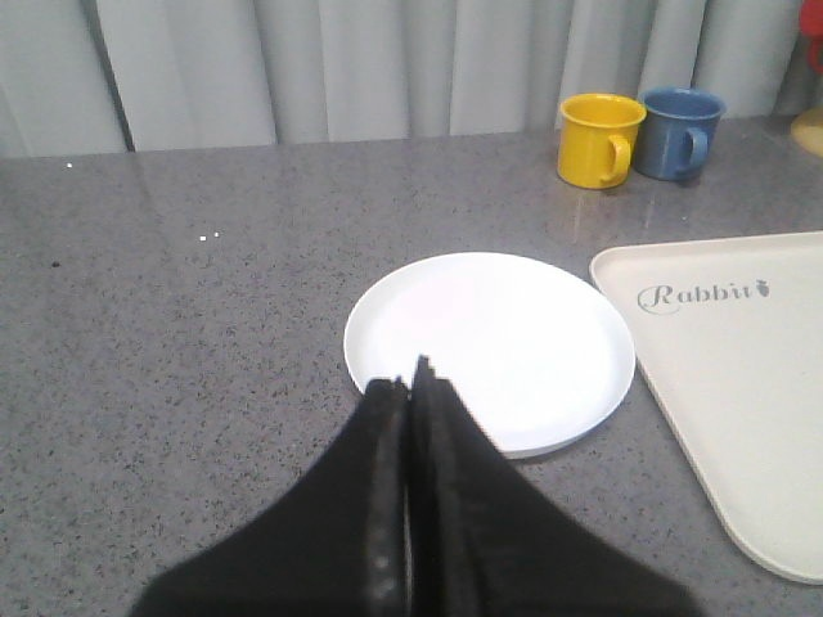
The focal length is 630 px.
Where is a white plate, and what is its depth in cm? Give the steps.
Location: (533, 347)
Edges: (369, 289), (619, 400)
Size in the image = sqrt((619 - 369)**2 + (400 - 289)**2) = 274 px
True size ~ 18.4 cm
Depth = focal length * true size / size in the image = 630 * 18.4 / 274 = 42.3 cm
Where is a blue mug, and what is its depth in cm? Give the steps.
Location: (675, 135)
Edges: (673, 180), (683, 87)
Size in the image = sqrt((683 - 673)**2 + (180 - 87)**2) = 94 px
True size ~ 9.4 cm
Depth = focal length * true size / size in the image = 630 * 9.4 / 94 = 63.0 cm
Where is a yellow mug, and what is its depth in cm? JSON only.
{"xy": [601, 125], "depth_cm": 55.6}
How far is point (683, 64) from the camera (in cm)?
68.7
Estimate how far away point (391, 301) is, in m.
0.457
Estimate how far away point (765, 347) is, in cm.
41.5
